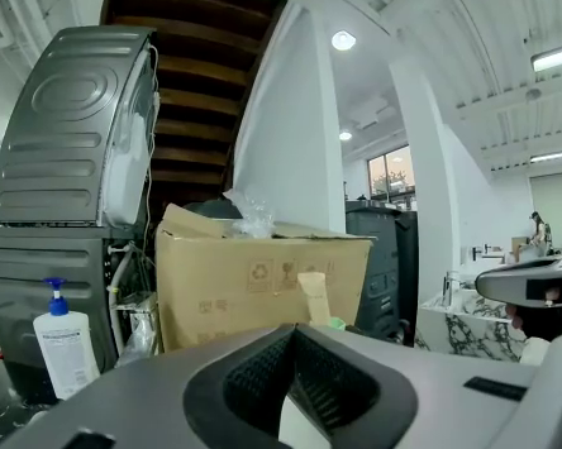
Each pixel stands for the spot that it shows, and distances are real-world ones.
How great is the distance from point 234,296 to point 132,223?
1.943 feet

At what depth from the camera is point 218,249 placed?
34.5 cm

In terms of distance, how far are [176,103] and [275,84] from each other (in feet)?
2.735

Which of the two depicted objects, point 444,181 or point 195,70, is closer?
point 444,181

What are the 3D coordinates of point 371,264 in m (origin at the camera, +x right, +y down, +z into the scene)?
(0.514, 0.231, 1.012)

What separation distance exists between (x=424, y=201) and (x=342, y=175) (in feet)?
2.571

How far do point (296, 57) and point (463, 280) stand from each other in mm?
2184

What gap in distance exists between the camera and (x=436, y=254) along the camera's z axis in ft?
3.438

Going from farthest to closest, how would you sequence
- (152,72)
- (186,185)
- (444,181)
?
(186,185) → (444,181) → (152,72)

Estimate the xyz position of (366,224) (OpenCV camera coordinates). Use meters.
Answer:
(0.489, -0.001, 1.040)

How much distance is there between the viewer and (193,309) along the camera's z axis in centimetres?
33.1

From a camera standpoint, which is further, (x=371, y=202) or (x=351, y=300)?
(x=371, y=202)

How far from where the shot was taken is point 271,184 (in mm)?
1316

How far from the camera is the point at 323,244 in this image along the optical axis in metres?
0.438

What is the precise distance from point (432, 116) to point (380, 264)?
1.127 m

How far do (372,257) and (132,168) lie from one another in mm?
1213

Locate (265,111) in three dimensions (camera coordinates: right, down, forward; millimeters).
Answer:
(-143, -970, 1523)

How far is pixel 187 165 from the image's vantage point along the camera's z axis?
195.6cm

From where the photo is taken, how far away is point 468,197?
3.994 metres

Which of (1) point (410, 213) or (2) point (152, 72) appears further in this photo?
(1) point (410, 213)

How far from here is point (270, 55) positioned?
152.1cm

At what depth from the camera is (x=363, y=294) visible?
962 millimetres

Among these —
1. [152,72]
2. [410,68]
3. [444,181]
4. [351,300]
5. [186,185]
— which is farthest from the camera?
[186,185]
